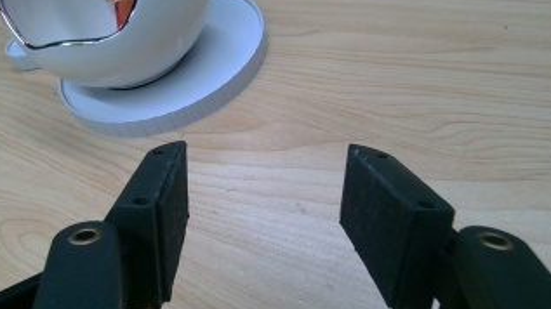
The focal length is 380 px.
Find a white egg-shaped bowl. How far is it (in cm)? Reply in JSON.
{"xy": [101, 52], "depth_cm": 21.5}
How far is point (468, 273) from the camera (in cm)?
6.4
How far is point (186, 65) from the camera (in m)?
0.27
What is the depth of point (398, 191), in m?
0.08
